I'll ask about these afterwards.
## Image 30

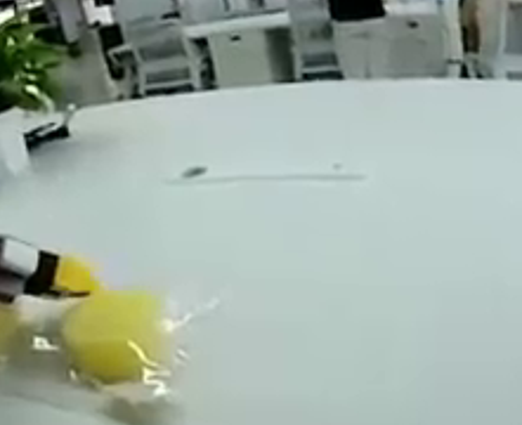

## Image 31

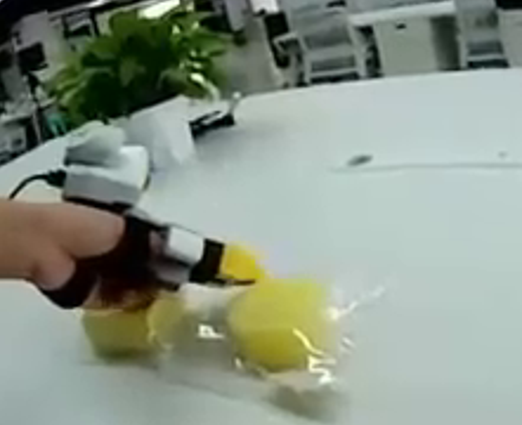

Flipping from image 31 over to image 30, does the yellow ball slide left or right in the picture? left
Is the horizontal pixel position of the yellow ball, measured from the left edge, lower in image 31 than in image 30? no
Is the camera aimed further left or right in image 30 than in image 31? right
